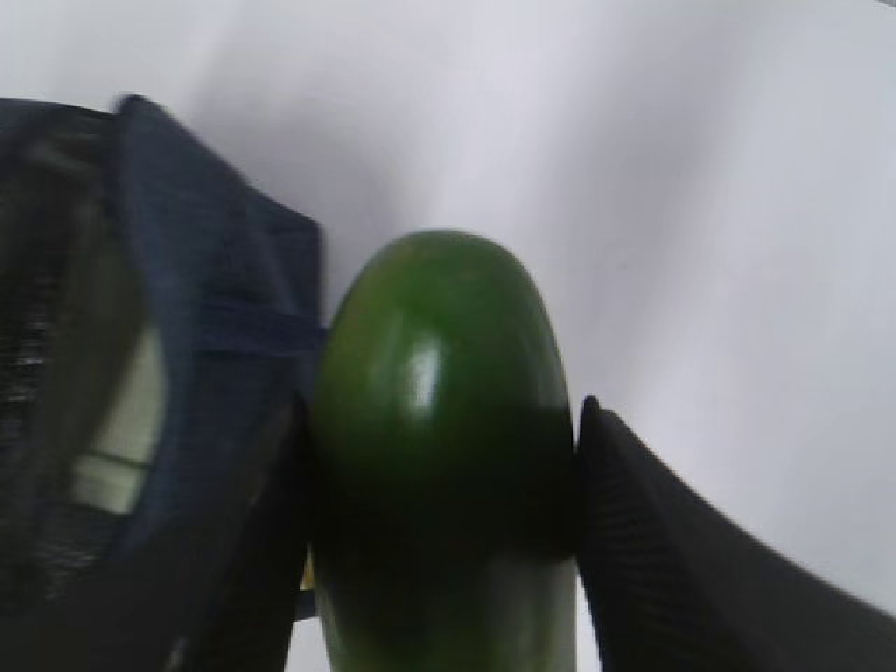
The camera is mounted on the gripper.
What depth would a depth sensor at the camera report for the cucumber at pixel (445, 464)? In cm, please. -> about 10.3 cm
